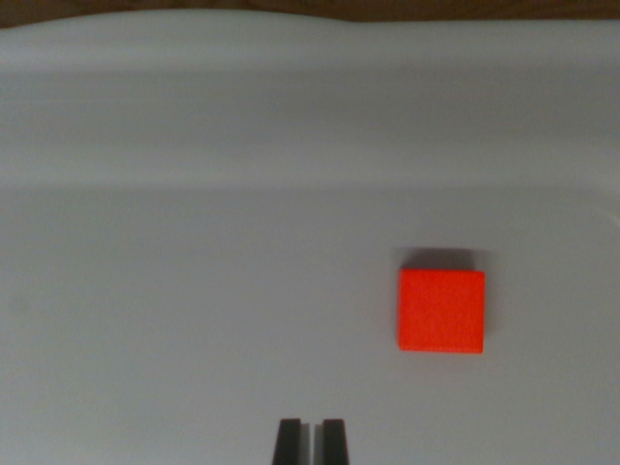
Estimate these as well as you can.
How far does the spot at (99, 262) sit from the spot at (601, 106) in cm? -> Between the spot at (601, 106) and the spot at (99, 262), the distance is 30.1 centimetres.
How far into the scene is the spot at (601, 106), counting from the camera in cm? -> The photo places the spot at (601, 106) at a depth of 33.7 centimetres.
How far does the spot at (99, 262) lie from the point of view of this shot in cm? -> From the lens, the spot at (99, 262) is about 34.7 centimetres away.
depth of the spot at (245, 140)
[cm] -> In camera coordinates, the spot at (245, 140) has a depth of 34.5 centimetres.
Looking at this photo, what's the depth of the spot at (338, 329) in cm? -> Relative to the camera, the spot at (338, 329) sits at a depth of 34.2 centimetres.
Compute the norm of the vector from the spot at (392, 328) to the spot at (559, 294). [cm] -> distance from the spot at (392, 328) to the spot at (559, 294) is roughly 9.6 centimetres
